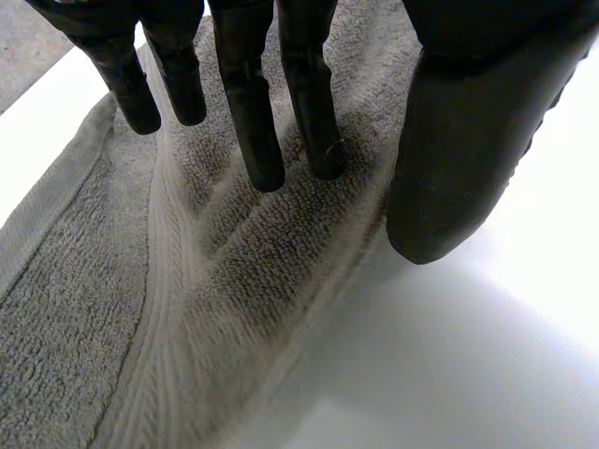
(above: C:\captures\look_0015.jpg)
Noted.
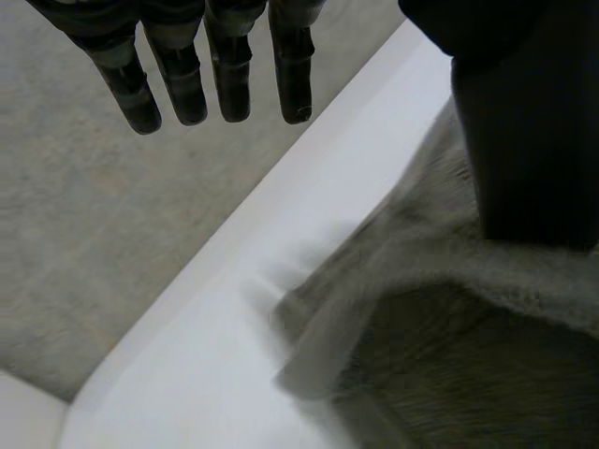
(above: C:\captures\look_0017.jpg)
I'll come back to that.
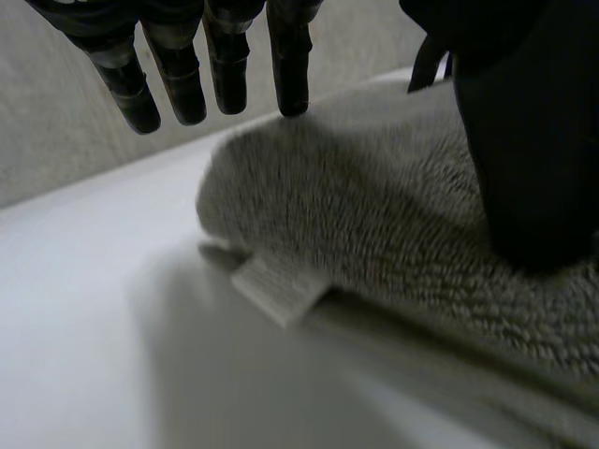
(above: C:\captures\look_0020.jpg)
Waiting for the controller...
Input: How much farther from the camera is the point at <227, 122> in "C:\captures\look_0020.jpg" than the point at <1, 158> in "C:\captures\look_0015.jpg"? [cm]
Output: 23 centimetres.
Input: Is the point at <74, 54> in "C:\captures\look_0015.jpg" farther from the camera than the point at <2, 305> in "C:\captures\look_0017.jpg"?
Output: Yes.
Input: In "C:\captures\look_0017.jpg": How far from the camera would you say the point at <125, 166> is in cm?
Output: ~49 centimetres.
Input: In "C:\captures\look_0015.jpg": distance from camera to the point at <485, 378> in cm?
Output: ~15 centimetres.
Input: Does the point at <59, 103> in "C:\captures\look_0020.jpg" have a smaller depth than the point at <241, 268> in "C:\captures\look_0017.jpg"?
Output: No.
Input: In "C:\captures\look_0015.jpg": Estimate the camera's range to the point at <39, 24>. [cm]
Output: ~53 centimetres.
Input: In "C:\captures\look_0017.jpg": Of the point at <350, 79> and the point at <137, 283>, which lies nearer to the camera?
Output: The point at <137, 283>.
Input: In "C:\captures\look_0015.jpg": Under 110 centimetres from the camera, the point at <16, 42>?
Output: Yes.
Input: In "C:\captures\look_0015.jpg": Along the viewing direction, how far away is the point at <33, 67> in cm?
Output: ~54 centimetres.
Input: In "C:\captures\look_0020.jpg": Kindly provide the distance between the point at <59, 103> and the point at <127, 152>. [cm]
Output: ~11 centimetres.
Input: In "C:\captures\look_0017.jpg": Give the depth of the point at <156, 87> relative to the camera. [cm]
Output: ~49 centimetres.
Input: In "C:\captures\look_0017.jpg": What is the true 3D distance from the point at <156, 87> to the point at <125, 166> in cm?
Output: ~11 centimetres.
